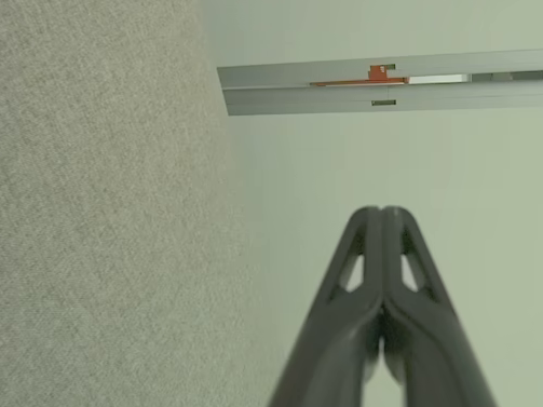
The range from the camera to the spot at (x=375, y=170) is 799 millimeters.
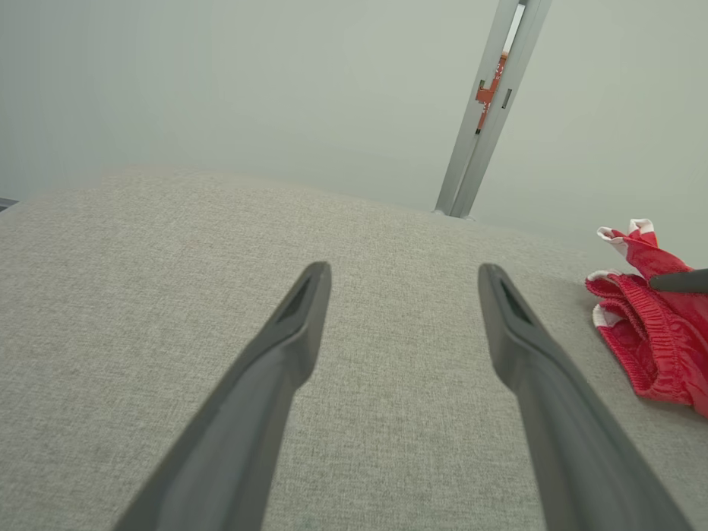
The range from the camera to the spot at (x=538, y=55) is 592 millimeters.
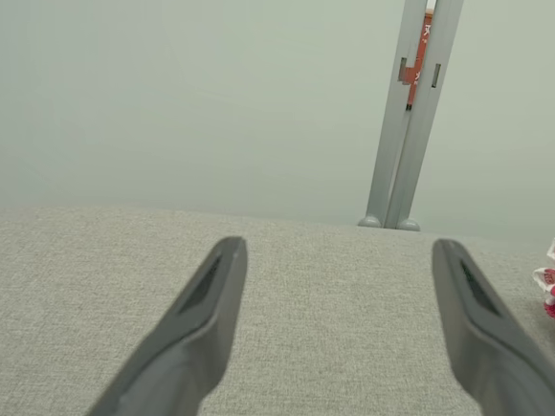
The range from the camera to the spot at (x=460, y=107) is 706 millimeters.
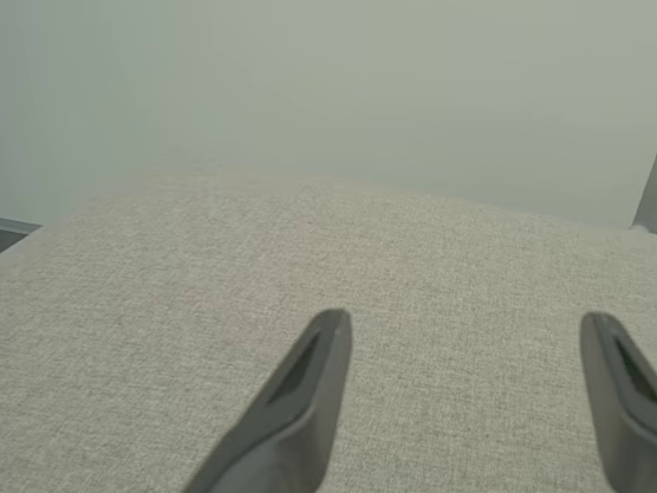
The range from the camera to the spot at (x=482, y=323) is 289 millimeters.
